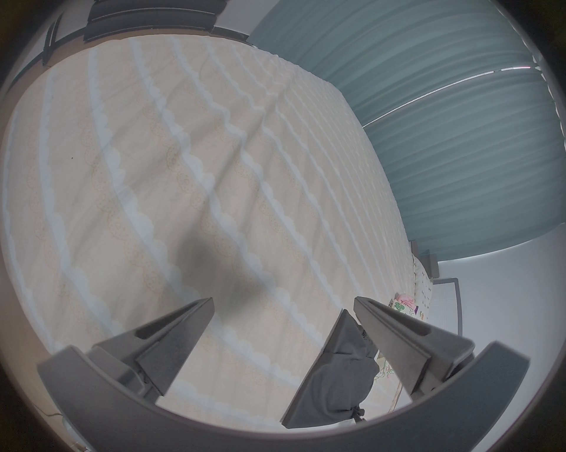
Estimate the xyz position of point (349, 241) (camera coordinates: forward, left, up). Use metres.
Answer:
(0.325, -0.150, -0.035)

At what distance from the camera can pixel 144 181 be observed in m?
0.110

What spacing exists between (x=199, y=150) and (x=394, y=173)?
5.164 ft

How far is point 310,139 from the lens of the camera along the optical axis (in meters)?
0.316

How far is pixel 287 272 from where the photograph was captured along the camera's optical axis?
197 mm

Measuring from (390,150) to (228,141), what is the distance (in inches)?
58.08

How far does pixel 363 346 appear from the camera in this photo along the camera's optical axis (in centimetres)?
24.9

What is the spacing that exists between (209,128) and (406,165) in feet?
5.111

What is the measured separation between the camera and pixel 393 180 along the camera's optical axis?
120.9 cm

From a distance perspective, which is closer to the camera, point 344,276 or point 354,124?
point 344,276

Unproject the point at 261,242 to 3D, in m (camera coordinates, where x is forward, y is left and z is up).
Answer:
(0.181, 0.025, -0.020)

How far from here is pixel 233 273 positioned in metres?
0.151

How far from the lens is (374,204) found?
53.0 centimetres

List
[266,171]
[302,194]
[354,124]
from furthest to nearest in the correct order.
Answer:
[354,124] → [302,194] → [266,171]

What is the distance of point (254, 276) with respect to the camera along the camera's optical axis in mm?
166

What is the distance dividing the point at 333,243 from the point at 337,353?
7.94 inches

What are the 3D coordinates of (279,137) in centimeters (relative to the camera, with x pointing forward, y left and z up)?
(24.7, 0.5, 15.7)

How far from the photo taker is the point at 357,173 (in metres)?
0.473

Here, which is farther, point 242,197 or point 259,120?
point 259,120

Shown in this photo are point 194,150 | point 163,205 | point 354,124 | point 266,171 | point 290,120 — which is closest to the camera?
point 163,205

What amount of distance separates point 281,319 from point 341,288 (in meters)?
0.151

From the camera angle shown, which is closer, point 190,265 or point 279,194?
point 190,265

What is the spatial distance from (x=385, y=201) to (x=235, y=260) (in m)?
0.827
